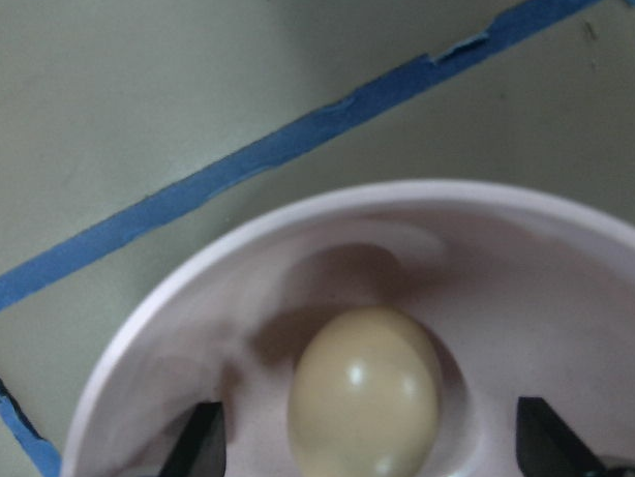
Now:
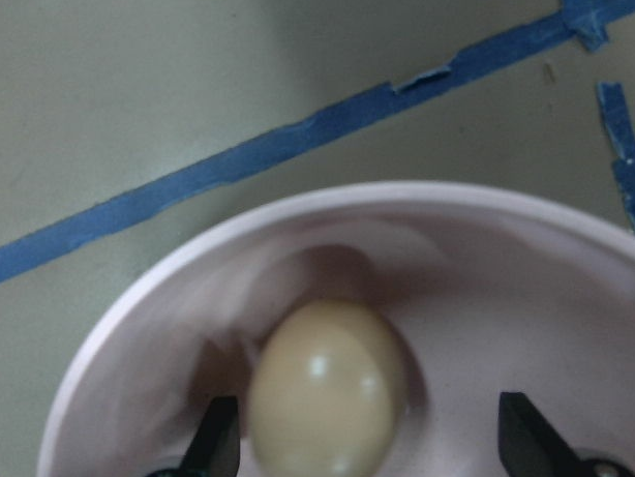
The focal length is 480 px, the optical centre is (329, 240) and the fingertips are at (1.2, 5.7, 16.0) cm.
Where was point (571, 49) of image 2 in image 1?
[611, 5]
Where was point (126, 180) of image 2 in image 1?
[173, 171]
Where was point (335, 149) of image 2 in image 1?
[376, 125]
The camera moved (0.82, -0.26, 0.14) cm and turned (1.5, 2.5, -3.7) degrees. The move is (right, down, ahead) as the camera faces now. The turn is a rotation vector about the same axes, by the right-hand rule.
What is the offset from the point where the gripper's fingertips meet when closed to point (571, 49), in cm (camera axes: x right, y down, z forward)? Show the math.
In image 1: (611, 5)
Lens distortion: small
Without the rotation = (611, 5) rotated by (-1.5, -2.5, 3.7) degrees = (594, 43)
Disparity in x = 594 - 571 = 23 px
Pixels from centre = 594 - 329 = 265 px
Depth = (focal length * move right - pixels from centre * move ahead) / disparity = (480 * 0.82 - 265 * 0.14) / 23 = (393.6 - 37.1) / 23 = 356.5 / 23 = 15.5 cm
Right of the camera = (x - centre x) * depth / focal length = (571 - 329) * 15.5 / 480 = 7.8 cm
Down from the camera = (y - centre y) * depth / focal length = (49 - 240) * 15.5 / 480 = -6.2 cm
From the fingertips = (right, down, depth) - fingertips = (7.8, -6.2, 15.5) - (1.2, 5.7, 16.0) = (6.6, -11.9, -0.5) cm
Between the fingers? no
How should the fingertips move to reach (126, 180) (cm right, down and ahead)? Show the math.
In image 1: (173, 171)
Lens distortion: small
Without the rotation = (173, 171) rotated by (-1.5, -2.5, 3.7) degrees = (155, 172)
Disparity in x = 155 - 126 = 29 px
Pixels from centre = 155 - 329 = -174 px
Depth = (focal length * move right - pixels from centre * move ahead) / disparity = (480 * 0.82 - (-174) * 0.14) / 29 = (393.6 - (-24.36)) / 29 = 417.96 / 29 = 14.4 cm
Right of the camera = (x - centre x) * depth / focal length = (126 - 329) * 14.4 / 480 = -6.1 cm
Down from the camera = (y - centre y) * depth / focal length = (180 - 240) * 14.4 / 480 = -1.8 cm
From the fingertips = (right, down, depth) - fingertips = (-6.1, -1.8, 14.4) - (1.2, 5.7, 16.0) = (-7.3, -7.5, -1.6) cm
Between the fingers? no
